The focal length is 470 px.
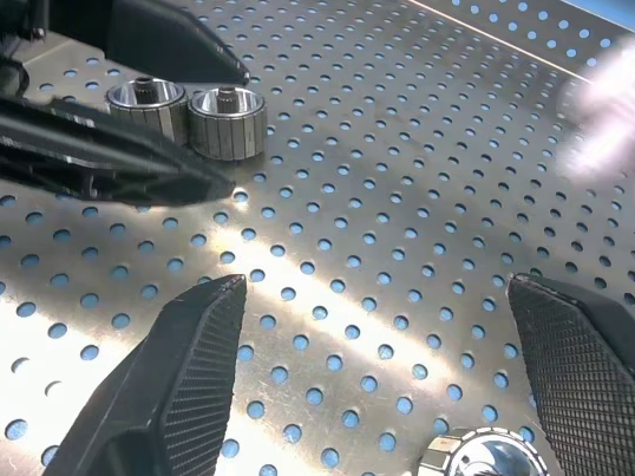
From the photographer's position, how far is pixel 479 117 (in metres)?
0.30

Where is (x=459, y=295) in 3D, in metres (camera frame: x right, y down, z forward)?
(0.066, 0.027, 0.217)

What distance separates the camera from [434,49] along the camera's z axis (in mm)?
344

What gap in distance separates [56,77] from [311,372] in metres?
0.21

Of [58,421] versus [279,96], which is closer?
[58,421]

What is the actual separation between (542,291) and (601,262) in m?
0.20

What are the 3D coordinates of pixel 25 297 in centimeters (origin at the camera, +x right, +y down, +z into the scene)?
(-11.2, 2.3, 18.0)

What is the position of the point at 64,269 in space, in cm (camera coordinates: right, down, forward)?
(-10.2, 1.3, 18.9)

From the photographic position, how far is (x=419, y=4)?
1.226 feet

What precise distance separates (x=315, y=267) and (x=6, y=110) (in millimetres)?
131

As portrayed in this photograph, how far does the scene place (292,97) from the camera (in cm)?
28.4

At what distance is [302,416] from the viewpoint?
0.17 metres

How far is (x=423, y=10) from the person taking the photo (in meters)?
0.37

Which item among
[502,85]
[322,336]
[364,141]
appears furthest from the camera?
[502,85]

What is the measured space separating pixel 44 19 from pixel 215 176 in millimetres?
78

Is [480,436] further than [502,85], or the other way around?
[502,85]

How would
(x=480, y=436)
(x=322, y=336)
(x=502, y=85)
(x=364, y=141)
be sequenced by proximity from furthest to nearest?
(x=502, y=85) → (x=364, y=141) → (x=322, y=336) → (x=480, y=436)

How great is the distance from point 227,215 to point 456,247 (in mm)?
114

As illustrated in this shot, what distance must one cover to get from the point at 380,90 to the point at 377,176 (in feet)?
0.27

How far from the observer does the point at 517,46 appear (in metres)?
0.36

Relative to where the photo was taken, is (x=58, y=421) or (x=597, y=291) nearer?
(x=58, y=421)

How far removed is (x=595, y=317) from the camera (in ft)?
0.24

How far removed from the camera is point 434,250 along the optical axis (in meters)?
0.23
